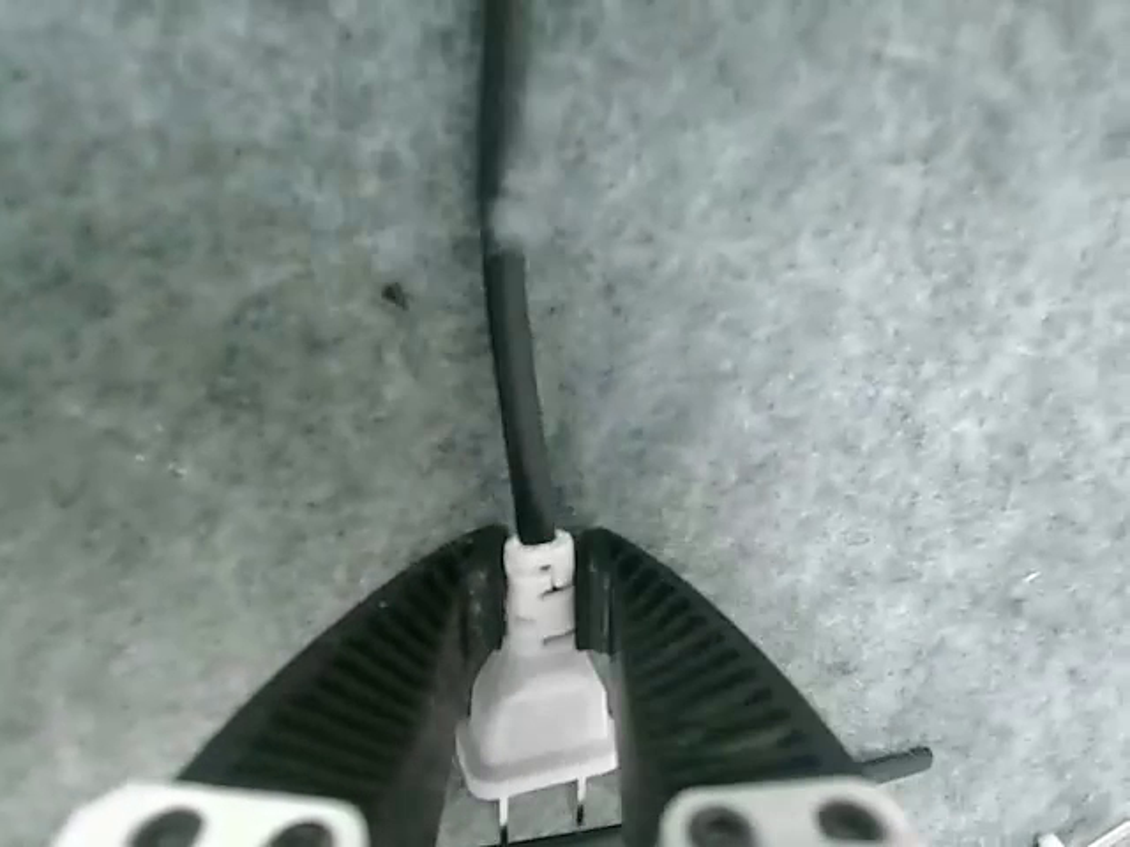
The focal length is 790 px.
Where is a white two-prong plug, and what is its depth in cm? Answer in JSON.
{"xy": [535, 733], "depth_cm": 11.3}
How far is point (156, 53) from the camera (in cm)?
8.5
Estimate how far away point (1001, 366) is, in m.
0.131
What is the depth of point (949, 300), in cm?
12.4
